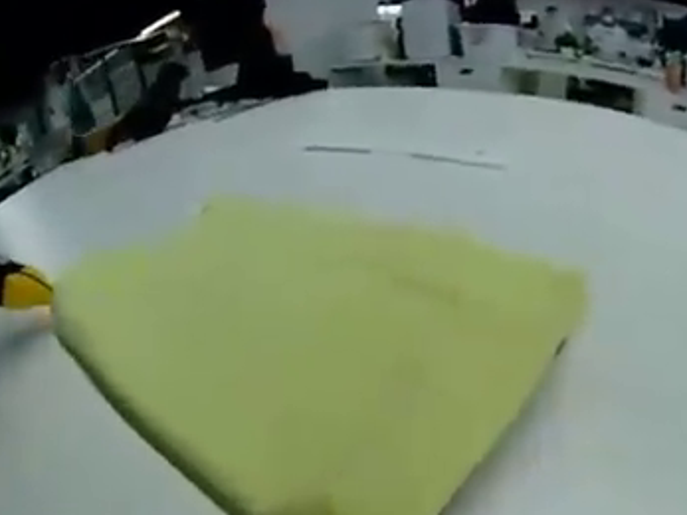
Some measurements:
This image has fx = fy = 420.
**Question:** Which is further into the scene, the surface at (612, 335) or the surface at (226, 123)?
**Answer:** The surface at (226, 123)

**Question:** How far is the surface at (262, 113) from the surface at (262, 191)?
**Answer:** 64.1 centimeters

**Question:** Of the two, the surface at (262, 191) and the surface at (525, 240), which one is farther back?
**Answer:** The surface at (262, 191)

